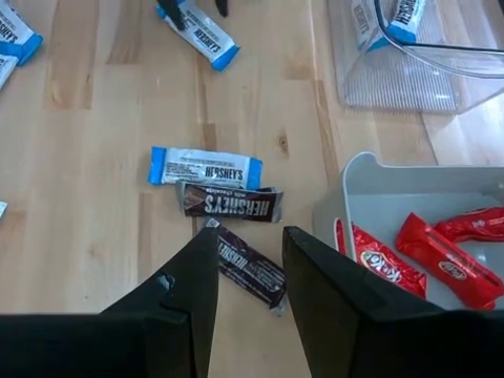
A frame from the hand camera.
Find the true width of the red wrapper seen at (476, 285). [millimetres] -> roughly 29 mm
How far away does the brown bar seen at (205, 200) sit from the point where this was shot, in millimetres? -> Its depth is about 272 mm.
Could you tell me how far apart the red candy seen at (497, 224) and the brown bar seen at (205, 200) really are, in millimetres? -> I get 235 mm.
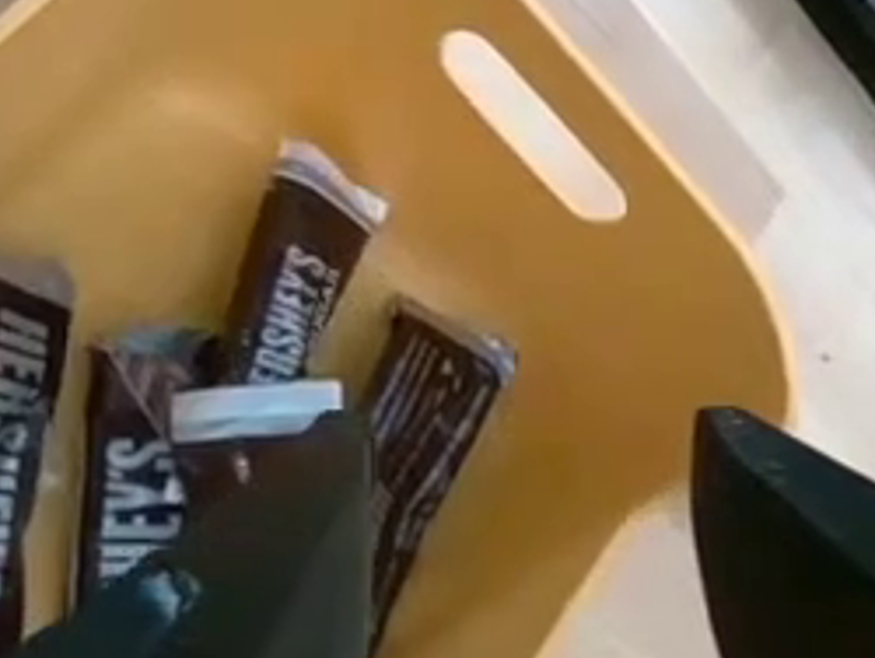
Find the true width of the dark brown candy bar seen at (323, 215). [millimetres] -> roughly 21 mm
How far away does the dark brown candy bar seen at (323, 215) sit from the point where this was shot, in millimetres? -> Its depth is about 241 mm.
